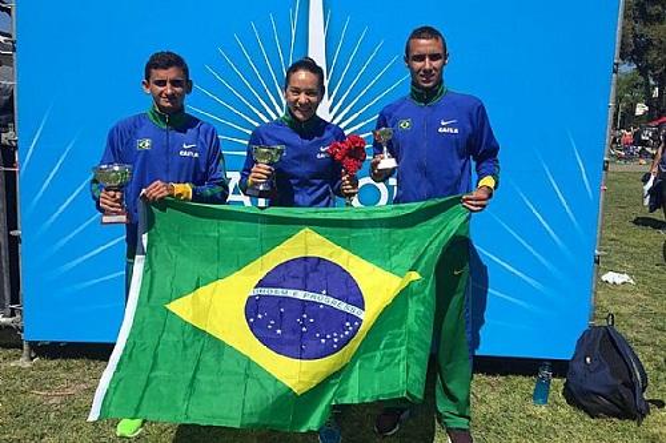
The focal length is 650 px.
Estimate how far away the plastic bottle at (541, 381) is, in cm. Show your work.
Edge pixels: (547, 361), (538, 405)
Physical size ≈ 30.5 cm
Size in pixels = √((547 - 538)² + (405 - 361)²) = 45 px
Distance from the camera = focal length · physical size / size in pixels = 650 · 30.5 / 45 = 440.6 cm
